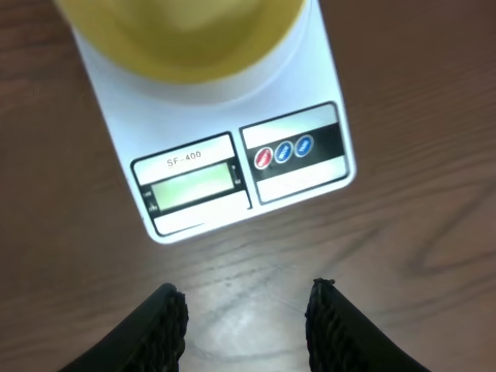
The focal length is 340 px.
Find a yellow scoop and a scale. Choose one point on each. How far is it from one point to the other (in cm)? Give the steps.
Yellow scoop: pixel (186, 41), depth ~ 19.0 cm
Scale: pixel (224, 159), depth ~ 22.3 cm
Gap in the image plane ~ 6.7 cm
Depth gap = 22.3 - 19.0 = 3.3 cm
Total distance = sqrt(gap in the image plane**2 + depth gap**2) = sqrt(6.7**2 + 3.3**2) = 7.5 cm
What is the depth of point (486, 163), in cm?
27.0
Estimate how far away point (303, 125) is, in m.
0.225
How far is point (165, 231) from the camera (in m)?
0.227
